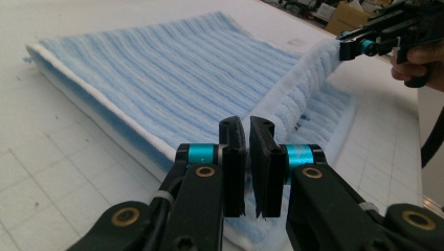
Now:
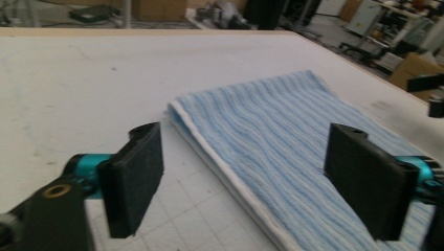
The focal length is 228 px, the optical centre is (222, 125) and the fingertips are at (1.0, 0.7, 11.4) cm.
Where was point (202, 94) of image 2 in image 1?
[77, 37]
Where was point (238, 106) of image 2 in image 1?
[127, 48]
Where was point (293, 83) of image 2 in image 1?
[200, 25]
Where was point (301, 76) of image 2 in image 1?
[209, 18]
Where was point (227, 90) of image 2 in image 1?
[113, 33]
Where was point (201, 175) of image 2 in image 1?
[79, 126]
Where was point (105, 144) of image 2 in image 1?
out of view
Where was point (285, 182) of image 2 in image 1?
[167, 112]
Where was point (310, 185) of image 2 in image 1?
[195, 112]
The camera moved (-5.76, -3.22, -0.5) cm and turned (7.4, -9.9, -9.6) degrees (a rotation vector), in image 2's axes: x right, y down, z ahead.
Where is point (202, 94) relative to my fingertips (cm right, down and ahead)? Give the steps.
Same point in image 1: (77, 37)
Lens distortion: small
Corrected for the turn = (77, 37) rotated by (-7.4, 9.9, 9.6) degrees = (144, 58)
Disparity in x = 144 - 202 = -58 px
Pixels from centre = 144 - 222 = -78 px
Depth = (focal length * move right - pixels from centre * move ahead) / disparity = (228 * (-5.76) - (-78) * (-0.5)) / (-58) = (-1313.28 - 39) / (-58) = -1352.28 / (-58) = 23.3 cm
Right of the camera = (x - centre x) * depth / focal length = (202 - 222) * 23.3 / 228 = -2.0 cm
Down from the camera = (y - centre y) * depth / focal length = (94 - 125) * 23.3 / 228 = -3.2 cm
From the fingertips = (right, down, depth) - fingertips = (-2.0, -3.2, 23.3) - (1.0, 0.7, 11.4) = (-3.0, -3.9, 11.9) cm
Between the fingers? no
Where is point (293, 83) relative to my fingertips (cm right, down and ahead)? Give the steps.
Same point in image 1: (200, 25)
Lens distortion: small
Corrected for the turn = (200, 25) rotated by (-7.4, 9.9, 9.6) degrees = (253, 59)
Disparity in x = 253 - 293 = -40 px
Pixels from centre = 253 - 222 = 31 px
Depth = (focal length * move right - pixels from centre * move ahead) / disparity = (228 * (-5.76) - 31 * (-0.5)) / (-40) = (-1313.28 - (-15.5)) / (-40) = -1297.78 / (-40) = 32.4 cm
Right of the camera = (x - centre x) * depth / focal length = (293 - 222) * 32.4 / 228 = 10.1 cm
Down from the camera = (y - centre y) * depth / focal length = (83 - 125) * 32.4 / 228 = -6.0 cm
From the fingertips = (right, down, depth) - fingertips = (10.1, -6.0, 32.4) - (1.0, 0.7, 11.4) = (9.1, -6.7, 21.0) cm
Between the fingers? no
